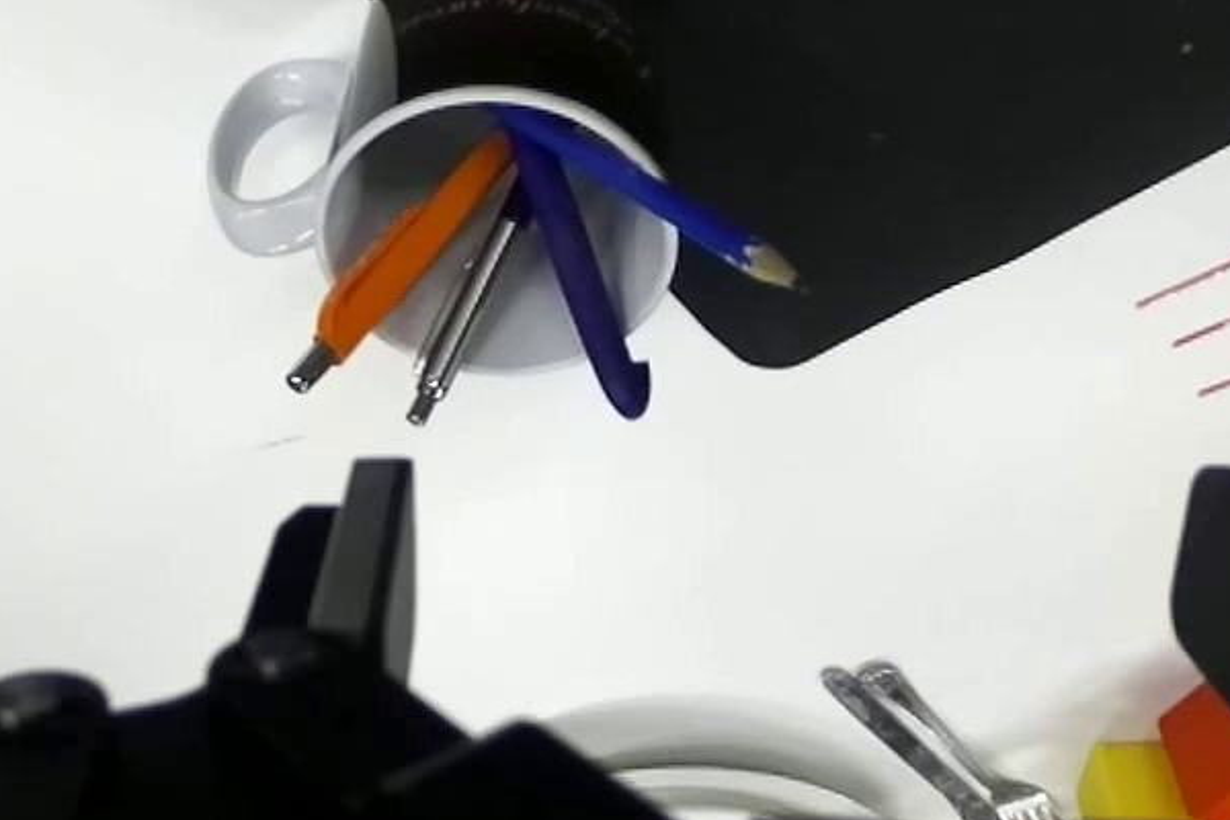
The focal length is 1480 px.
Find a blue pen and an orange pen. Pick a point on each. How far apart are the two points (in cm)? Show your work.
Blue pen: at (542, 173), depth ≈ 36.5 cm
Orange pen: at (423, 230), depth ≈ 36.0 cm
Offset across the image ≈ 3.2 cm
Depth offset = 36.5 - 36.0 = 0.5 cm
Distance = √(offset across the image² + depth offset²) = √(3.2² + 0.5²) = 3.2 cm
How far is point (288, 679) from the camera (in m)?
0.11
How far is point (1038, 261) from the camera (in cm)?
48.2
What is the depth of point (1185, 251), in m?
0.48
